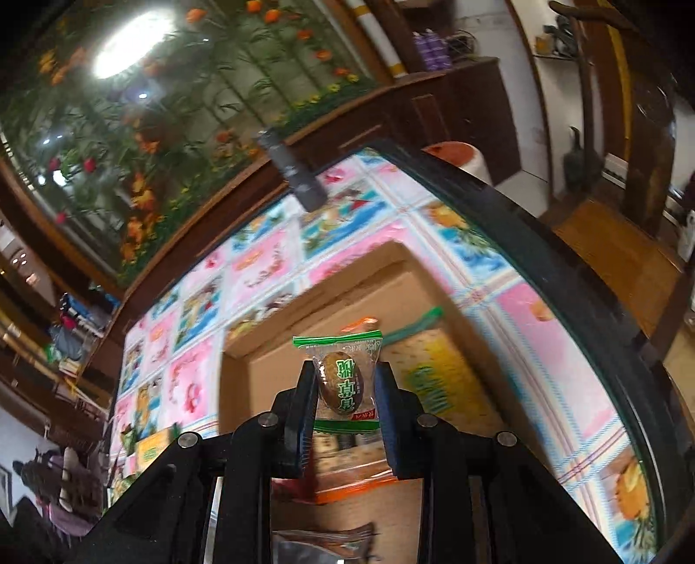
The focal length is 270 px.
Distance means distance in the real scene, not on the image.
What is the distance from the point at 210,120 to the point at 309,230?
1035 millimetres

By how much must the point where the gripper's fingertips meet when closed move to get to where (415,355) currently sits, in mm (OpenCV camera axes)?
(45, -1, 35)

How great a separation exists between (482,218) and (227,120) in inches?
47.50

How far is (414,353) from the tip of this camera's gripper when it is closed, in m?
0.06

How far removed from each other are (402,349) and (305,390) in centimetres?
9.3

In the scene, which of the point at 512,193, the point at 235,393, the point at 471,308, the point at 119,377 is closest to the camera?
the point at 471,308

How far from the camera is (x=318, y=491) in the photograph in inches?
5.60

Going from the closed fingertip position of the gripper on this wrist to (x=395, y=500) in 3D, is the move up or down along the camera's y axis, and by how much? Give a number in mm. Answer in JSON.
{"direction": "down", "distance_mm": 90}

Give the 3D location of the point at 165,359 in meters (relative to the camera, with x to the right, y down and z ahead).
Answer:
(-0.321, 0.108, 0.397)

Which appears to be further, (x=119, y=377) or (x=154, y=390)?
(x=119, y=377)

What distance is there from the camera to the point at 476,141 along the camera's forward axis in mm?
1059

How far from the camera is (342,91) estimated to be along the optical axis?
0.95 metres

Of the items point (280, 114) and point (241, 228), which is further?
point (280, 114)

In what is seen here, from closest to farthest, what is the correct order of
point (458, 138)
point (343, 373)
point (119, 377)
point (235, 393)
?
point (343, 373)
point (235, 393)
point (119, 377)
point (458, 138)

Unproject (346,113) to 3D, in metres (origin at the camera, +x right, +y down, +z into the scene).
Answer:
(0.017, -0.830, 0.984)

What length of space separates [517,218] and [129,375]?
0.77m

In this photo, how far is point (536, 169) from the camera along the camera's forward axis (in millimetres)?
1118

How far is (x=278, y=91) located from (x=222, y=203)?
23.30 inches

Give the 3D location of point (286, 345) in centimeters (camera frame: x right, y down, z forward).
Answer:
(-5.6, 4.6, 25.9)

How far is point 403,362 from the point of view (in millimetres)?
164

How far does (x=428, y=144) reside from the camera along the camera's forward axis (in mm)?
1119

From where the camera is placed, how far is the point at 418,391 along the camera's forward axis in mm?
147

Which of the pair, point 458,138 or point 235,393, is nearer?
point 235,393

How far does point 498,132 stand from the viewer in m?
1.04

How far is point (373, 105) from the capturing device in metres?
0.98

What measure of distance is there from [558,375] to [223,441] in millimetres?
187

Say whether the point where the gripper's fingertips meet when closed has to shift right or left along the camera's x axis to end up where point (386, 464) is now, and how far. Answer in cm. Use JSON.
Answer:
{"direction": "right", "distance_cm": 2.4}
